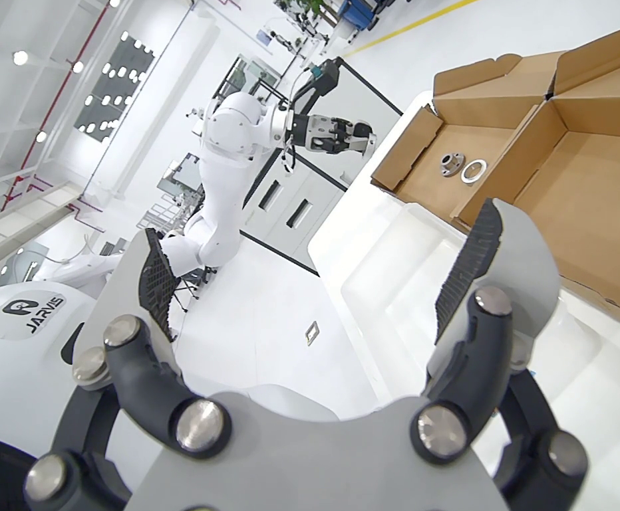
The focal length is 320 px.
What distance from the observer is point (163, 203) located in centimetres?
591.1

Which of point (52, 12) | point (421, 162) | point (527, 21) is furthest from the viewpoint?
point (52, 12)

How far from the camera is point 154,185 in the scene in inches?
229.86

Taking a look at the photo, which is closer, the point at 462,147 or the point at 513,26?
the point at 462,147

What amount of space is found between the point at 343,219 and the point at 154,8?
6.164 meters

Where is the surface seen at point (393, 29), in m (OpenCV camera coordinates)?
(1.133, -3.142, 4.001)

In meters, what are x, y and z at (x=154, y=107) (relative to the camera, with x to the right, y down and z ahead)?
(-2.728, -2.528, 5.305)

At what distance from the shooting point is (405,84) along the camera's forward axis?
9.513 feet

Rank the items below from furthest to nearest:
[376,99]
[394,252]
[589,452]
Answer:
1. [376,99]
2. [394,252]
3. [589,452]

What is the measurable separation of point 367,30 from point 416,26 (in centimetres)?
201.6

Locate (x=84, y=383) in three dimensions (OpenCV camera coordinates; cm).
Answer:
(-5.4, 3.1, 8.1)

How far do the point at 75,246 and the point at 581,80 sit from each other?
708.9 centimetres

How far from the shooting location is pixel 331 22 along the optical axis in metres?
4.829

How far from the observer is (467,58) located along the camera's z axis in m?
2.176

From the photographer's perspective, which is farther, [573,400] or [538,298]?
[573,400]

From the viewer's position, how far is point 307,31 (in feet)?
15.908

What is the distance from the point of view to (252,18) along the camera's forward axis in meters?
4.867

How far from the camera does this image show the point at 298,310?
2574 millimetres

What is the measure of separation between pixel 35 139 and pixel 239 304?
4.673 meters

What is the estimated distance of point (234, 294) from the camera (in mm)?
4079

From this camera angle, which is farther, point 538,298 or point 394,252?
point 394,252

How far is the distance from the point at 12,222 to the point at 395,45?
634.1 centimetres

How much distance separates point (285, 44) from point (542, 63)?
5427 mm
